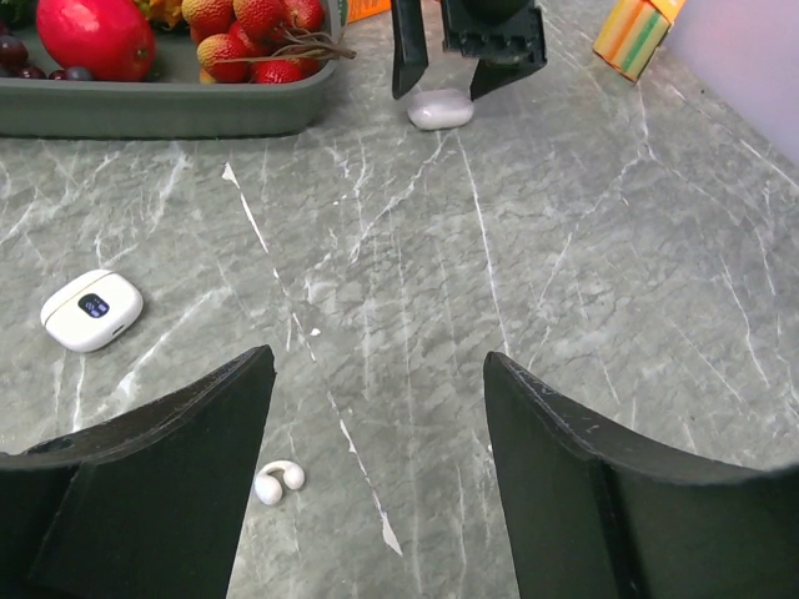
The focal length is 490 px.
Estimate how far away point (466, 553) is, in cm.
28.5
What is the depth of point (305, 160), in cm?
42.5
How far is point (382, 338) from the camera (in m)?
0.349
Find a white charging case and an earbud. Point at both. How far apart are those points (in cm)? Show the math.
White charging case: pixel (95, 306), depth ≈ 29.9 cm
Earbud: pixel (267, 486), depth ≈ 27.4 cm
Difference in the image plane ≈ 15.2 cm
Depth difference = 29.9 - 27.4 = 2.5 cm
Distance = √(difference in the image plane² + depth difference²) = √(15.2² + 2.5²) = 15.4 cm
